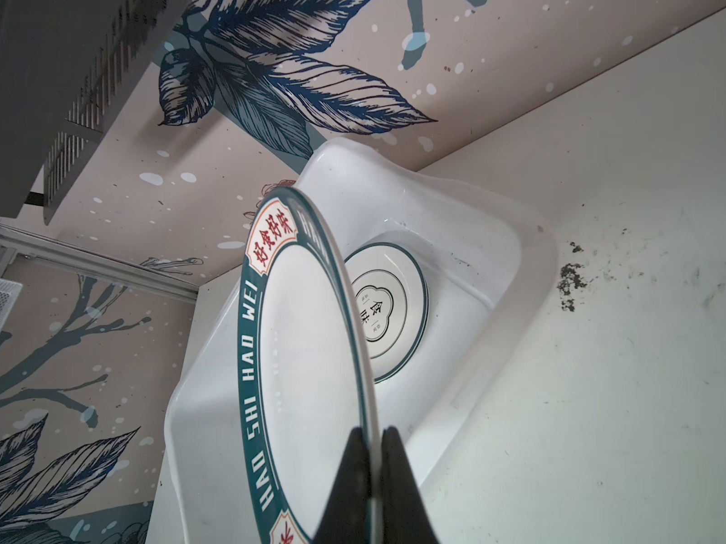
depth reading for the spot at column 659, row 43: 32.2 cm
depth reading for the spot at column 621, row 290: 26.7 cm
depth reading for the spot at column 497, row 59: 34.7 cm
depth reading for the spot at column 209, row 110: 41.6 cm
